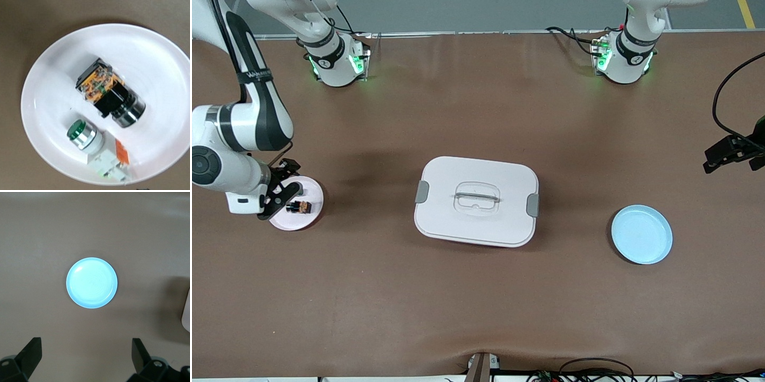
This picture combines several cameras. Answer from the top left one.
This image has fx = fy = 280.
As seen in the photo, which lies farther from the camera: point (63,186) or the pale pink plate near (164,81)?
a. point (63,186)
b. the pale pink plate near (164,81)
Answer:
a
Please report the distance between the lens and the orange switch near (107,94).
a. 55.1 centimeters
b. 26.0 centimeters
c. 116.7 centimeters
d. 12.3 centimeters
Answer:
b
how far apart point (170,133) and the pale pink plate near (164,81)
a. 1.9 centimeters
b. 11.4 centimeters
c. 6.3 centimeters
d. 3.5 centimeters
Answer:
c
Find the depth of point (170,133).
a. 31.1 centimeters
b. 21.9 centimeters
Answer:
a
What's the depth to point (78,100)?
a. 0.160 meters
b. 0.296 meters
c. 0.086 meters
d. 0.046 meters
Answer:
b
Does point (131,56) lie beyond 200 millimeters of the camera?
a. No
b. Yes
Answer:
b
